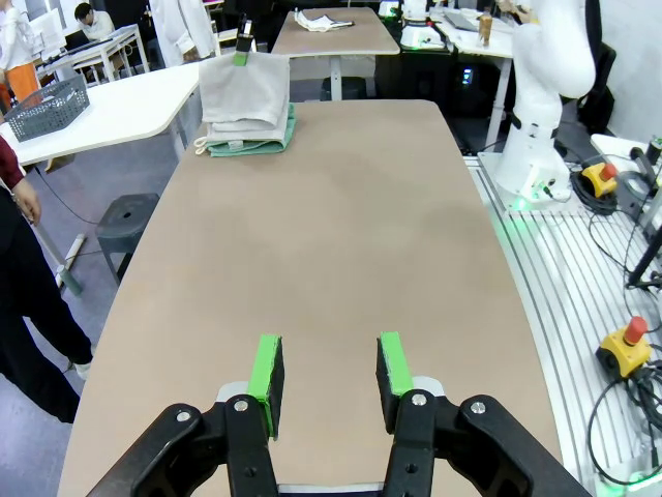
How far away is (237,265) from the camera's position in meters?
0.549

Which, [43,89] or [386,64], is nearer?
[43,89]

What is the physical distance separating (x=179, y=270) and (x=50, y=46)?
3963mm

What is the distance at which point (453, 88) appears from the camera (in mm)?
2475

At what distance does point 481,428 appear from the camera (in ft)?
0.298

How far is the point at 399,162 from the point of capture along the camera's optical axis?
0.707 m

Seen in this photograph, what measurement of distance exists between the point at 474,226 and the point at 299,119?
49.2cm

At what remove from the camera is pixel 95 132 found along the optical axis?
96.0 centimetres

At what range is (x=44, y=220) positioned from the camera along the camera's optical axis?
2095 mm

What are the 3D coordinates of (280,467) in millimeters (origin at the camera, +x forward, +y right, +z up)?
(352, -52, -224)

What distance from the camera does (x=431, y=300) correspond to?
1.599ft

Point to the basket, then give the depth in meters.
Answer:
[47, 107], 0.997 meters

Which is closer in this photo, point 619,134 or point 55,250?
point 55,250

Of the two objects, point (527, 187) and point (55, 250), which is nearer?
point (527, 187)

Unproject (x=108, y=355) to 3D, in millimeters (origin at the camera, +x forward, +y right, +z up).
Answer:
(447, -309, -140)

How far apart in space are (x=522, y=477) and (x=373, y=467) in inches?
12.65

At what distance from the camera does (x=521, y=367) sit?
0.409 meters

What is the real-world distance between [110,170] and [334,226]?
2.517 m
